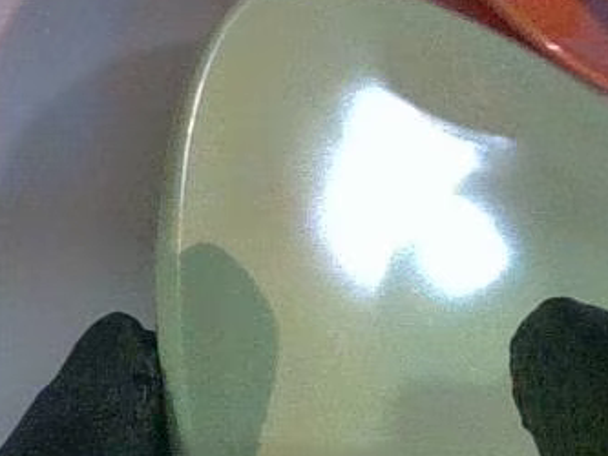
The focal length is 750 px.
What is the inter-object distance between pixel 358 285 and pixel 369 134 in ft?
0.111

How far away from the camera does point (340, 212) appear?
0.142m

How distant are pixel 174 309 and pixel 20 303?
0.078 feet

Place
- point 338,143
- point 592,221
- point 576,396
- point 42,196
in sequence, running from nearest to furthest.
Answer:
point 576,396
point 42,196
point 338,143
point 592,221

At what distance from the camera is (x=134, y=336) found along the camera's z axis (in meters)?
0.087

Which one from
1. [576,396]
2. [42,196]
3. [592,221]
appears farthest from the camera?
[592,221]

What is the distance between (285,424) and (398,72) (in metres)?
0.083

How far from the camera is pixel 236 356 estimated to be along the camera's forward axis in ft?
0.369

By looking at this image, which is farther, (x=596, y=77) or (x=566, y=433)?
(x=596, y=77)

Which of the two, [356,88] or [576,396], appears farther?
[356,88]

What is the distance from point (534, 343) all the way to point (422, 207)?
65mm

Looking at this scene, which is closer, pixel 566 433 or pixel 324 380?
pixel 566 433

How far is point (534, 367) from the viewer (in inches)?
3.84

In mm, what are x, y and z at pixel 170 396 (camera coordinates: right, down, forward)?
(-16, 20, 86)

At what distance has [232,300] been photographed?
11.7 cm

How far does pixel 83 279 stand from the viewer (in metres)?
0.108

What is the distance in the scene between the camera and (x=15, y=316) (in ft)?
0.329

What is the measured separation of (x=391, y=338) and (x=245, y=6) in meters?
0.064

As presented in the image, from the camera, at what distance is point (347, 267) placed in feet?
0.455

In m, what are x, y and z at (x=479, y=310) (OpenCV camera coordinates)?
(0.037, 0.018, 0.158)

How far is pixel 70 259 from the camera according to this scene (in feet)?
0.357

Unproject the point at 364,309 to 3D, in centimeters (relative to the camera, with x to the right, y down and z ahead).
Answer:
(1.1, 1.5, 13.7)

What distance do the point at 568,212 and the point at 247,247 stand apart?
0.349 ft
